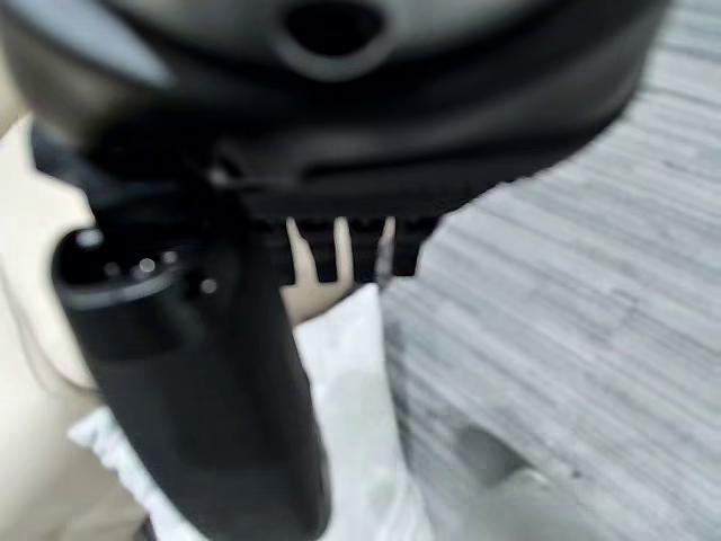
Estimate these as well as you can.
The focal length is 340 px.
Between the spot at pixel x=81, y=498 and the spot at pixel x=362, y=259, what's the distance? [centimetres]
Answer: 45.7
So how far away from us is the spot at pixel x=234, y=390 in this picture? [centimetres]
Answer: 6.3
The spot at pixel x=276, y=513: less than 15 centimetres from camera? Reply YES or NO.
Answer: YES.
